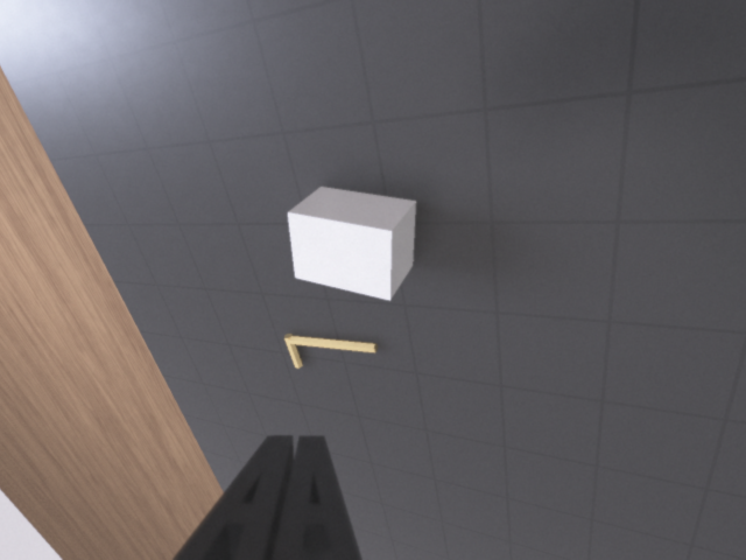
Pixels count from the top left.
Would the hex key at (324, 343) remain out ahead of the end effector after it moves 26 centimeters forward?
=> nope
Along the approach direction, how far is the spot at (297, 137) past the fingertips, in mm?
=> 119 millimeters
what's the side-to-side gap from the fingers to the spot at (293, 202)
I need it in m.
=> left by 0.017 meters
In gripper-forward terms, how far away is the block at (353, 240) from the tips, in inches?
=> 3.5 inches
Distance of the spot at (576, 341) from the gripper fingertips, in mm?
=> 132 millimeters
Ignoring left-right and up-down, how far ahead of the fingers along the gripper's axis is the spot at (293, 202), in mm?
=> 129 millimeters
